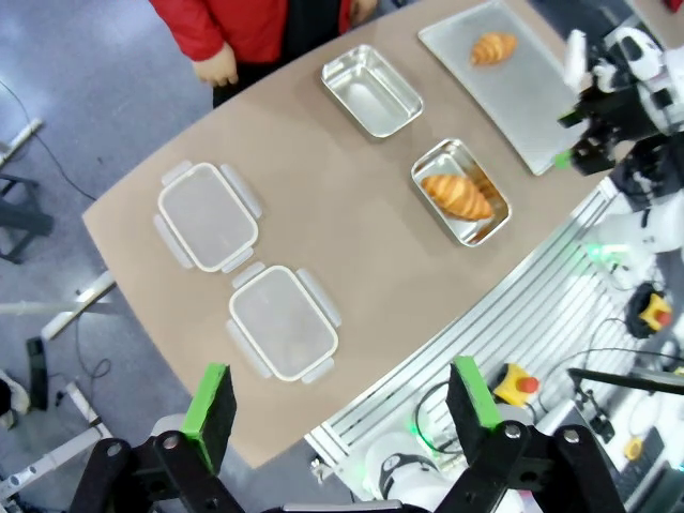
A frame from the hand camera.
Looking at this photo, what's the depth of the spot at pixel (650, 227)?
706 mm.
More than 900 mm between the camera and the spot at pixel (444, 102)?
No.
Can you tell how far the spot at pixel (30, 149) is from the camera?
1507 mm.
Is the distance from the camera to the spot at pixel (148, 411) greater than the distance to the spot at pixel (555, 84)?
Yes.
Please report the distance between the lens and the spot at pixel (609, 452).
786 mm.
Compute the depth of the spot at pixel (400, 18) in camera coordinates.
765 mm.
